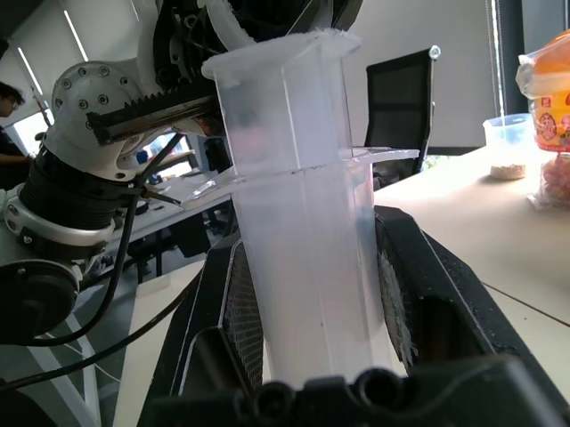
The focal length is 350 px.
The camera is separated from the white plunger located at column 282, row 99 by 8 centimeters.
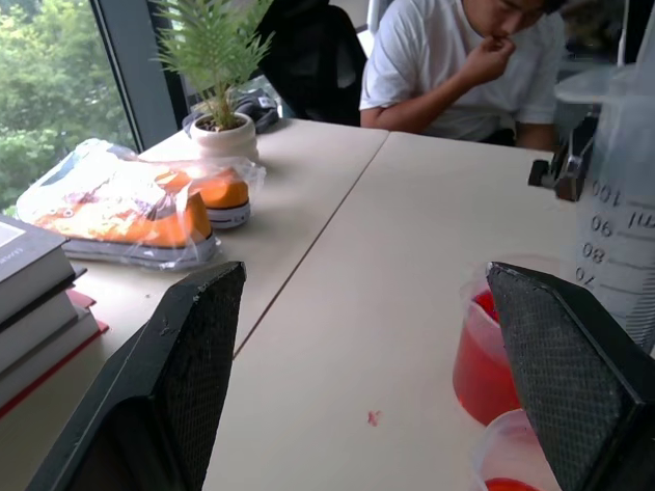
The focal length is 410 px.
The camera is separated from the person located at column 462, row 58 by 93 centimeters.
